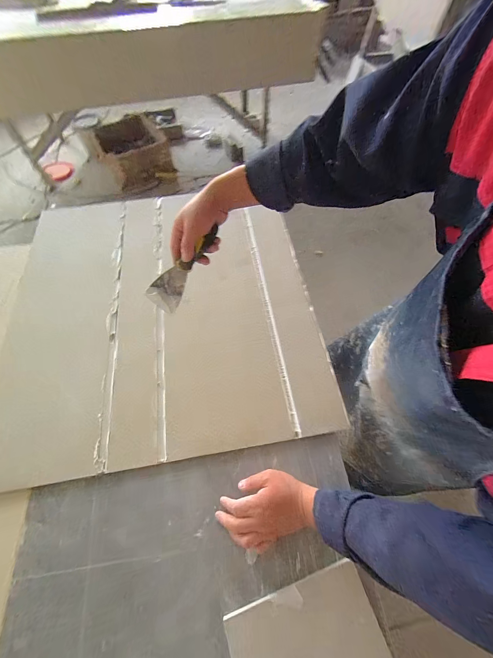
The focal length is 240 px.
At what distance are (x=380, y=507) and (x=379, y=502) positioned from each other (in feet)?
0.040

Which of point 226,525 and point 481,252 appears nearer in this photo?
point 481,252

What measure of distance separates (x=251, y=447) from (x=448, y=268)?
1.418ft

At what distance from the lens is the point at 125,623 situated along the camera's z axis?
386 millimetres

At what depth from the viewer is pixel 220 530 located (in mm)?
431

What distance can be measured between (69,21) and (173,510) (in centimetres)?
229.0

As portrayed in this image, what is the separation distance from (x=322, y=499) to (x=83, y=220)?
0.914 m

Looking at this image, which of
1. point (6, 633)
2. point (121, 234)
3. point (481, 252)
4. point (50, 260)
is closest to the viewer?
point (481, 252)

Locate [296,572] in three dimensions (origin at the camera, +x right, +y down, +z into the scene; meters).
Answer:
(0.084, 0.409, 0.410)

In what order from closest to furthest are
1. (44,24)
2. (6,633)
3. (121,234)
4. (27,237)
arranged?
1. (6,633)
2. (121,234)
3. (44,24)
4. (27,237)

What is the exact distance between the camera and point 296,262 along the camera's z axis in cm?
69.9

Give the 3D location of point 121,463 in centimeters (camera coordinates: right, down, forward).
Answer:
(-24.3, 26.1, 47.4)

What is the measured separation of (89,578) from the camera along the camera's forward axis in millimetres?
409

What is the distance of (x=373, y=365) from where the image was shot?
438 millimetres

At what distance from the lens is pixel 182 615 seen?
391 mm

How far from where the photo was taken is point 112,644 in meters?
0.374

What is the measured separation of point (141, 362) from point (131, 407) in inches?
3.98

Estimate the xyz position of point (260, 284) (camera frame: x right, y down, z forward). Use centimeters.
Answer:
(3.8, -12.3, 67.4)

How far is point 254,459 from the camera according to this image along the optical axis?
486 mm

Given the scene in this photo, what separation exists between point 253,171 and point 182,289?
243 millimetres

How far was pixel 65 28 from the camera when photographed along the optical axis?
4.250 ft

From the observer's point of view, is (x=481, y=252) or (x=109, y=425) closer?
(x=481, y=252)
